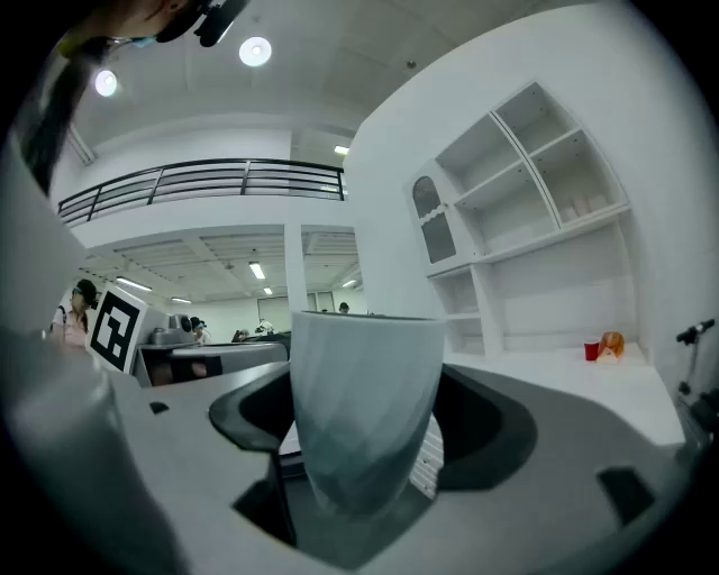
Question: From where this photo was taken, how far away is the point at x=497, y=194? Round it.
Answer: ~0.7m

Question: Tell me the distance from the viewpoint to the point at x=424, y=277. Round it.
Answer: ~1.3m

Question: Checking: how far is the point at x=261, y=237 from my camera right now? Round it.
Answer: ~2.6m

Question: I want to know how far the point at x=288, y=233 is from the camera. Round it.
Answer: ~2.0m

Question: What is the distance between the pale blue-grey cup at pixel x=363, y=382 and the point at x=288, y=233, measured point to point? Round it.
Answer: ~2.3m

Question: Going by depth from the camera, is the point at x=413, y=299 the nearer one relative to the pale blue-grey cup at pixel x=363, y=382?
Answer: No

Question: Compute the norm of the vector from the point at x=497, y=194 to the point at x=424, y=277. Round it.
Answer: ~0.8m

